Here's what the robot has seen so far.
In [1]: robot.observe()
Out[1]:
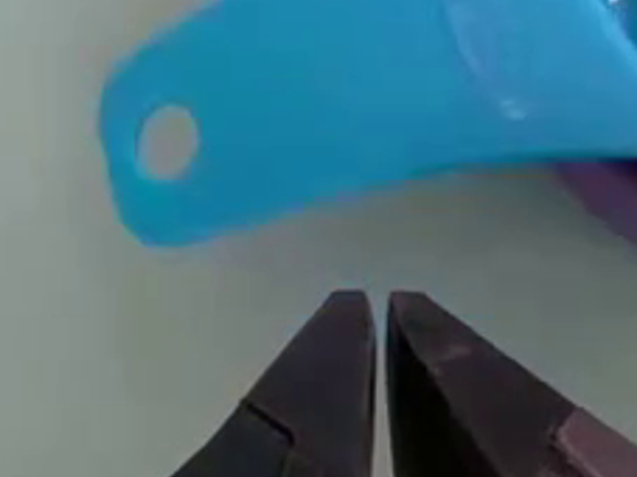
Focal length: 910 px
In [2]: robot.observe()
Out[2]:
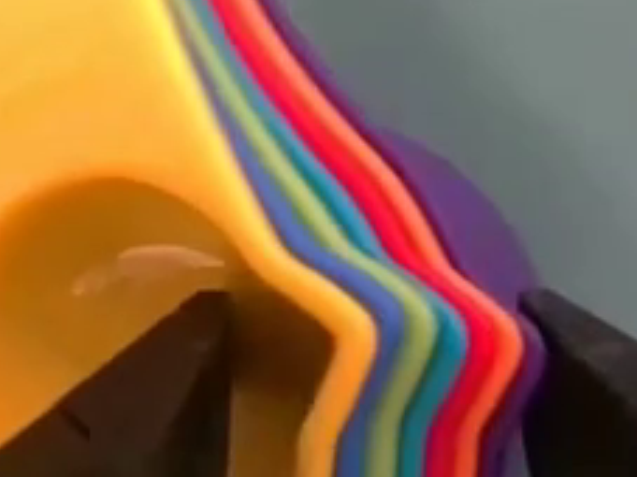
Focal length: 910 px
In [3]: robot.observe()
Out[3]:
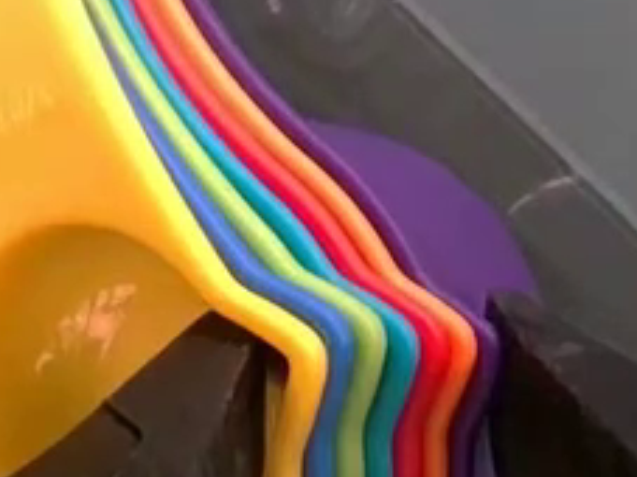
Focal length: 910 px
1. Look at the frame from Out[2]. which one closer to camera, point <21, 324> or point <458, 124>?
Looking at point <21, 324> and point <458, 124>, what sits nearer the lens is point <21, 324>.
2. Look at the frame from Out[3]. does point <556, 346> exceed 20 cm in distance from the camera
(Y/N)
N
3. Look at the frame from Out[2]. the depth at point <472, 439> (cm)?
The distance from the camera to point <472, 439> is 9.1 cm.
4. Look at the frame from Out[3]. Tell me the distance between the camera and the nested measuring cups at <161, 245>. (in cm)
The nested measuring cups at <161, 245> is at a depth of 9.2 cm.
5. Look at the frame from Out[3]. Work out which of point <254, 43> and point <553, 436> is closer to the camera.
Between point <254, 43> and point <553, 436>, the one closer to the camera is point <553, 436>.
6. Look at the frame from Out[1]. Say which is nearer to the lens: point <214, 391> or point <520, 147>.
Of point <214, 391> and point <520, 147>, the shallower in depth is point <520, 147>.
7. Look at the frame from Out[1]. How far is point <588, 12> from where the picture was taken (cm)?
Point <588, 12> has a depth from the camera of 10.7 cm.
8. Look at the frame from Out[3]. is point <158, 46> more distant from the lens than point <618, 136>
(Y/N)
N
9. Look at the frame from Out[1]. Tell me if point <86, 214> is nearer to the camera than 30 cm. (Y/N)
Y
